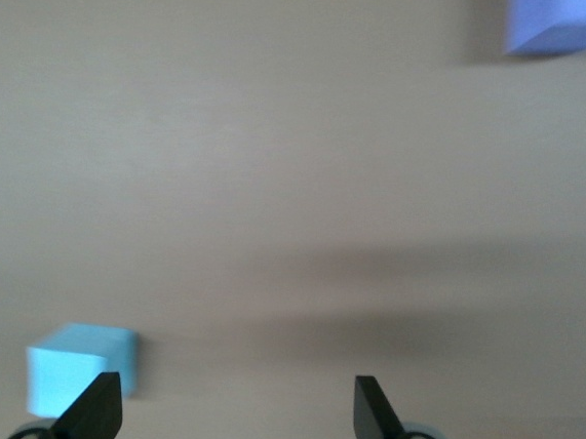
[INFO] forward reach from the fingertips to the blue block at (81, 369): 15.0 centimeters
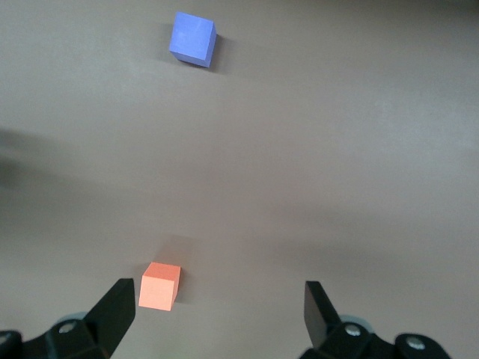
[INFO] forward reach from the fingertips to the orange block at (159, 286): 35.4 centimeters
